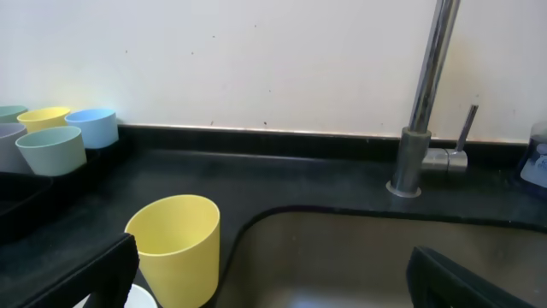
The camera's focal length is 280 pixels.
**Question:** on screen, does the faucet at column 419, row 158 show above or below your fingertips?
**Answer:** Above.

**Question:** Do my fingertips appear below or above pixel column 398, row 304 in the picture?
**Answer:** Above.

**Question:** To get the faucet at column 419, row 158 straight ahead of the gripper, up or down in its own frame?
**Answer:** Down.

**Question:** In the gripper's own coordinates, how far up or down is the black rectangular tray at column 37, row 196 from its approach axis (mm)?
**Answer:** 128 mm down.

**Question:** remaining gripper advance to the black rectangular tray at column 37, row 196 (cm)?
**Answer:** 20.3 cm.

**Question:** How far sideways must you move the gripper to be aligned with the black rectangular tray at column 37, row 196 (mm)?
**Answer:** 293 mm to the left.

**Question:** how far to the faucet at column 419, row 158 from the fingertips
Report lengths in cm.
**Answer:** 34.5 cm.

